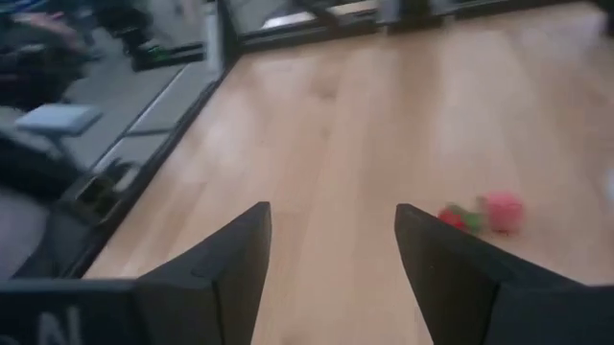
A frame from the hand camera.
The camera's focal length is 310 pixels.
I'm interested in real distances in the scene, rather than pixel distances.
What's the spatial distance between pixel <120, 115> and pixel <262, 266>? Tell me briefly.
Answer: ~316.8 cm
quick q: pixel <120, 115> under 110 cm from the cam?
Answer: nope
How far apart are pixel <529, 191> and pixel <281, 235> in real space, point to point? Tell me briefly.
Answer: Roughly 22.6 cm in a straight line.
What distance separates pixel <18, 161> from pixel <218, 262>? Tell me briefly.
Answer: Roughly 94.2 cm.
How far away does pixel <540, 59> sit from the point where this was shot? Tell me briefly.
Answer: Approximately 40.0 cm.
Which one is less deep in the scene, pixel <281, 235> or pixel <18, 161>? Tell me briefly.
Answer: It looks like pixel <281, 235> is nearer.
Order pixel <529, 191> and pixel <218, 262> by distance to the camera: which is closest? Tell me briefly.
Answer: It's pixel <218, 262>.
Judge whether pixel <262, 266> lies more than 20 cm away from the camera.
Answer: nope
